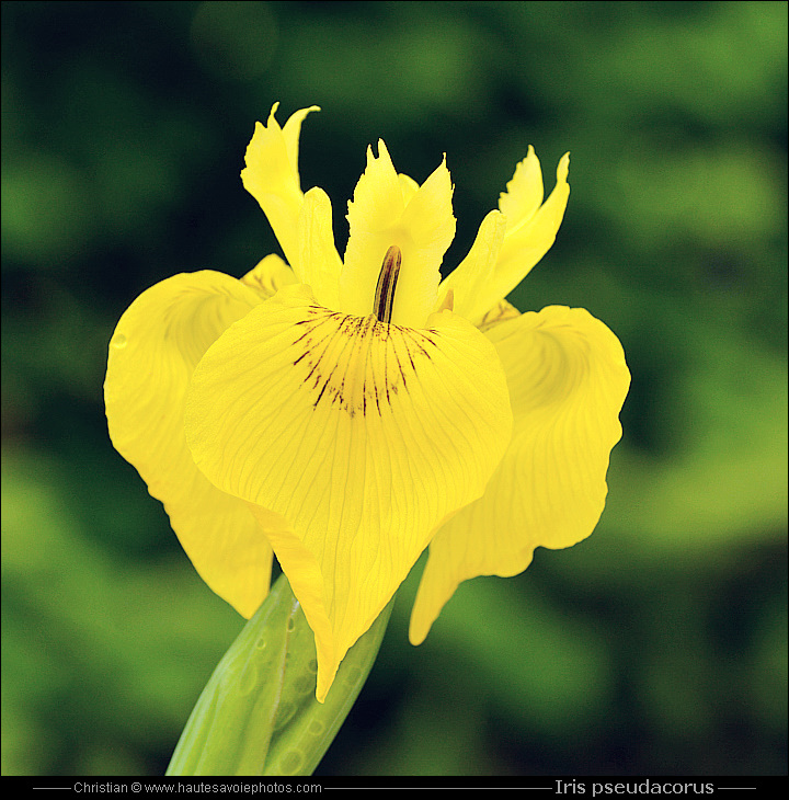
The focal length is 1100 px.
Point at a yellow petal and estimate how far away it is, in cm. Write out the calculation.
Pixel: (347, 444)
Edge pixels: (305, 286), (328, 687)
Apparent size = √((328 - 305)² + (687 - 286)²) = 402 px
Actual size ≈ 5.5 cm
Distance = focal length · actual size / apparent size = 1100 · 5.5 / 402 = 15.0 cm
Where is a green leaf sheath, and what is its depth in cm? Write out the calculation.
Pixel: (272, 696)
Edge pixels: (171, 775), (392, 600)
Apparent size = √((392 - 171)² + (775 - 600)²) = 282 px
Actual size ≈ 4.5 cm
Distance = focal length · actual size / apparent size = 1100 · 4.5 / 282 = 17.6 cm
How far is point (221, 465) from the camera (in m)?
0.149
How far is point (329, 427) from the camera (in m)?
0.152
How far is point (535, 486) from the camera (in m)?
0.175
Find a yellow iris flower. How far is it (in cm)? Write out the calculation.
Pixel: (368, 399)
Edge pixels: (114, 438), (622, 355)
Apparent size = √((622 - 114)² + (438 - 355)²) = 515 px
Actual size ≈ 7.7 cm
Distance = focal length · actual size / apparent size = 1100 · 7.7 / 515 = 16.4 cm
